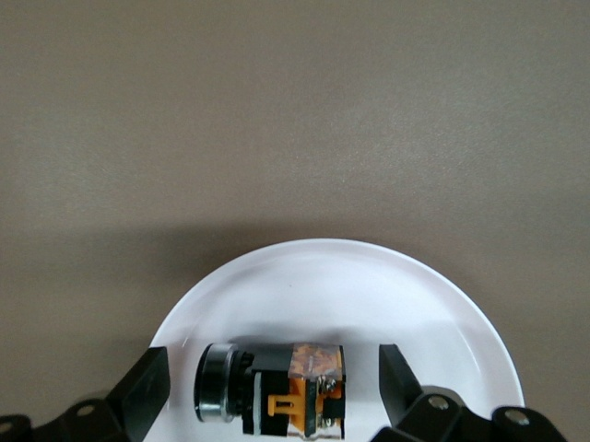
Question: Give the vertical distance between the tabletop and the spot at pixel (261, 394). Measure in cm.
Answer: 4.2

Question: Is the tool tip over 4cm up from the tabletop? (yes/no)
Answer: No

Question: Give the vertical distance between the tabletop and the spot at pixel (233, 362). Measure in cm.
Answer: 3.2

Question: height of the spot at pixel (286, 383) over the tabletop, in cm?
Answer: 4.2

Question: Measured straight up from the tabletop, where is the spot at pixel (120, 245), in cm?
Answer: 0.0

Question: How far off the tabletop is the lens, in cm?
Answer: 18.3

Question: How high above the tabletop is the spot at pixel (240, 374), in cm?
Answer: 3.7

